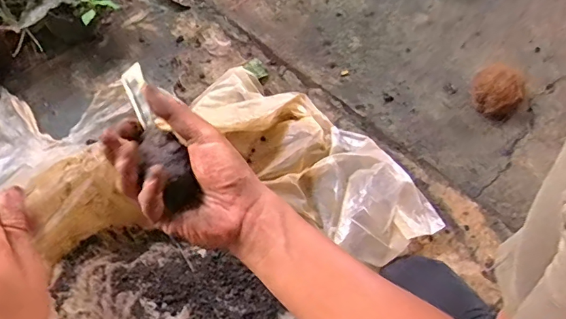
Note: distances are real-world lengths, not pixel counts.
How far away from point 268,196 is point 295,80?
0.563 metres

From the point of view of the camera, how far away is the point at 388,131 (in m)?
0.838

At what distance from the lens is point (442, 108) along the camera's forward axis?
2.826 feet

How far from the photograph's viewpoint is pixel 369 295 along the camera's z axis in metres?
0.374

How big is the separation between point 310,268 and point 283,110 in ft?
1.579

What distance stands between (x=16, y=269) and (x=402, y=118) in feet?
2.301

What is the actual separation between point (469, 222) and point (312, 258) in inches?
18.65

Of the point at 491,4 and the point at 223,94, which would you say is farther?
the point at 491,4

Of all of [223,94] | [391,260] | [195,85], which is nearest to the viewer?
[391,260]

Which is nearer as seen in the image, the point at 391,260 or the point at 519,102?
the point at 391,260

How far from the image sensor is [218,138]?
0.368m

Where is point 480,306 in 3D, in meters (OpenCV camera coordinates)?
(0.274, 0.205, 0.636)

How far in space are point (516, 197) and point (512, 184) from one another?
0.025 m

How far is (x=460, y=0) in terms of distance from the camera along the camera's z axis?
40.43 inches

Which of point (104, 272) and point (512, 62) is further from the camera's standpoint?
point (512, 62)

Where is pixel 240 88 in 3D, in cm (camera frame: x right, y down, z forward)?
(-7.6, -12.5, 81.0)

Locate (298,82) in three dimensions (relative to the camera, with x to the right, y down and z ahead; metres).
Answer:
(0.030, -0.151, 0.902)

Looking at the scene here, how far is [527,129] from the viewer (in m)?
0.832

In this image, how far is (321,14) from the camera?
979mm

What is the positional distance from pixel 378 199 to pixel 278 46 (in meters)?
0.402

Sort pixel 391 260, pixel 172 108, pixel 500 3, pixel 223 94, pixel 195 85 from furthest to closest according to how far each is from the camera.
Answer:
pixel 500 3, pixel 195 85, pixel 223 94, pixel 391 260, pixel 172 108

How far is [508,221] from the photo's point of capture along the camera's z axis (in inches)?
29.78

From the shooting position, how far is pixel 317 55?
3.045 feet
